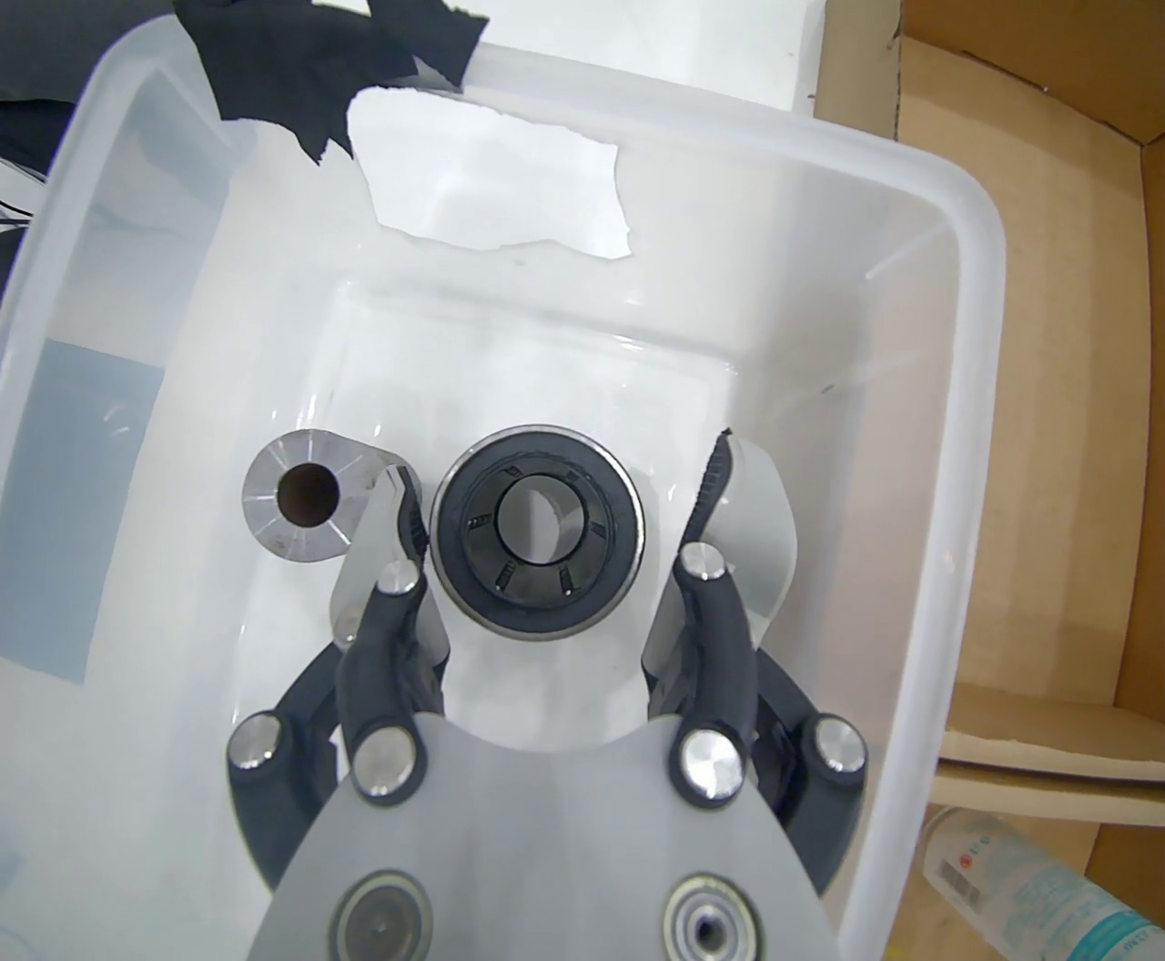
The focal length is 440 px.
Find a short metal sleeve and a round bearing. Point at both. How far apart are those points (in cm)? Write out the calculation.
Short metal sleeve: pixel (262, 526), depth ≈ 12.0 cm
Round bearing: pixel (483, 569), depth ≈ 10.4 cm
Difference across the image ≈ 6.6 cm
Depth difference = 12.0 - 10.4 = 1.6 cm
Straight-line distance = √(difference across the image² + depth difference²) = √(6.6² + 1.6²) = 6.8 cm
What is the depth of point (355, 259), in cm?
16.9
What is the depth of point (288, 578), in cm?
16.7
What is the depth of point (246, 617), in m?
0.164
